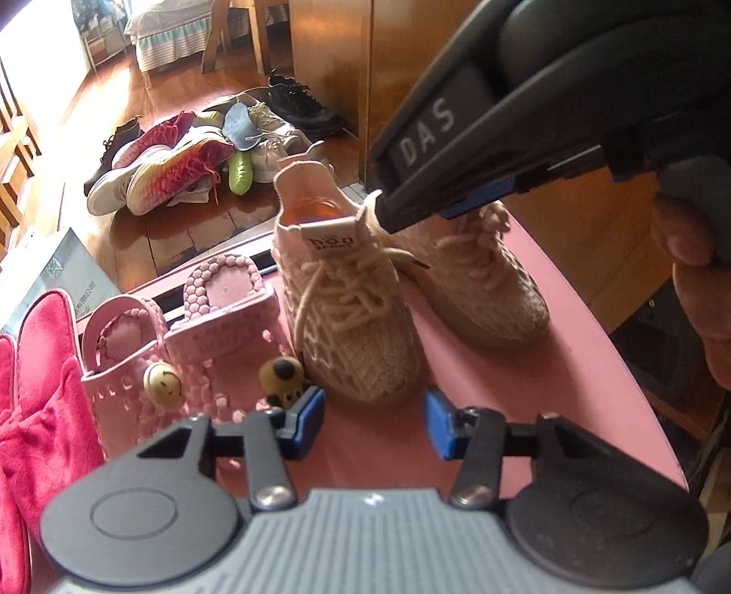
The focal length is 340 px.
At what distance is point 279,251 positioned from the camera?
0.190 meters

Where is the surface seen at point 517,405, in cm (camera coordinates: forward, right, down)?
(19.5, 9.1, 5.7)

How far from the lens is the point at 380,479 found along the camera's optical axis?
0.173 metres

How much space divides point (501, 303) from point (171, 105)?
5.011 feet

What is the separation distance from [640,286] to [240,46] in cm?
200.2

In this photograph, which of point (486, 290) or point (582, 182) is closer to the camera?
point (486, 290)

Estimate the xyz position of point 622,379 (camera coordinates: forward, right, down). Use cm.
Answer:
(20.2, 18.8, 4.9)

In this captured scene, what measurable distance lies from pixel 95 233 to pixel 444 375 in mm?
890

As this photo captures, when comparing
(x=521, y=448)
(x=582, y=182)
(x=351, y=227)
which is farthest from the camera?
(x=582, y=182)

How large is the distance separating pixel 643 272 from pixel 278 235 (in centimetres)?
28.5

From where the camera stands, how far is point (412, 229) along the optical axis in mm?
199

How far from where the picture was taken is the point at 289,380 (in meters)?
0.164

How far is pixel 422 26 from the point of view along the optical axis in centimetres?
31.0

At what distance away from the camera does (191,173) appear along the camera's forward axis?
0.630 meters

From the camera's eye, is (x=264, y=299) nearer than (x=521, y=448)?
No

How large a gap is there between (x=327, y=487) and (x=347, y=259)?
0.125 metres

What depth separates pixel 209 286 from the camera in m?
0.215

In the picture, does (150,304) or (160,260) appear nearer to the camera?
(150,304)

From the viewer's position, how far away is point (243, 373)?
0.536 ft

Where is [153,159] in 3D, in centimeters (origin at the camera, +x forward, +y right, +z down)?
(59.7, -49.8, -35.3)

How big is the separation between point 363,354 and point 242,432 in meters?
0.097

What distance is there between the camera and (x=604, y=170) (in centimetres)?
20.8

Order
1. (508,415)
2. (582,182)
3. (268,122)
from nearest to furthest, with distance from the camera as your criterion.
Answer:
1. (508,415)
2. (582,182)
3. (268,122)
